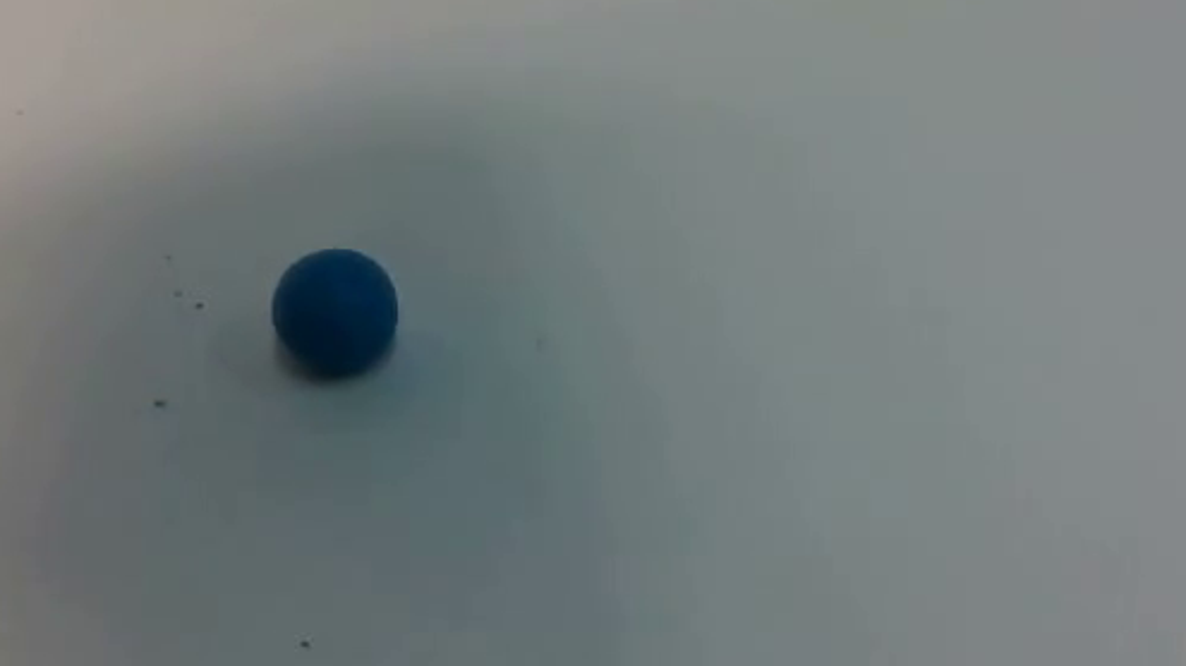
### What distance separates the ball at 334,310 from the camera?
About 0.495 m.

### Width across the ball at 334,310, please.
Close to 0.044 m.

